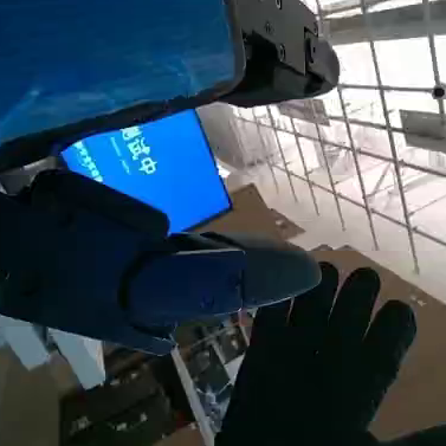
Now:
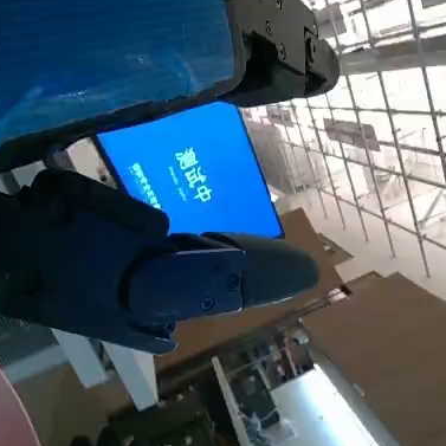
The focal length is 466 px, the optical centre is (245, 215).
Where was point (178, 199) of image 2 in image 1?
[121, 171]
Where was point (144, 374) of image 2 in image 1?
[92, 354]
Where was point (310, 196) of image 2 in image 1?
[262, 172]
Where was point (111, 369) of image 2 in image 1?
[54, 350]
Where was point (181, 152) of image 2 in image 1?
hidden
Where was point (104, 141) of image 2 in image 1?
hidden
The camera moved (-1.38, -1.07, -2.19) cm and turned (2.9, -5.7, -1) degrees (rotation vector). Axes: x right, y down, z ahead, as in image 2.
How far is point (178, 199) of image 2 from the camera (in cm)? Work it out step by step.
In image 1: (121, 171)
Lens distortion: small
With the camera's turn undone = (121, 171) rotated by (-2.9, 5.7, 1) degrees = (170, 194)
Disparity in x = 170 - 178 = -8 px, too small to triangulate
Estimated depth ≈ 114.2 cm
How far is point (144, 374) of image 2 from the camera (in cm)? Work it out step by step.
In image 1: (92, 354)
Lens distortion: small
With the camera's turn undone = (92, 354) rotated by (-2.9, 5.7, 1) degrees = (137, 374)
Disparity in x = 137 - 144 = -7 px, too small to triangulate
Estimated depth ≈ 104.7 cm
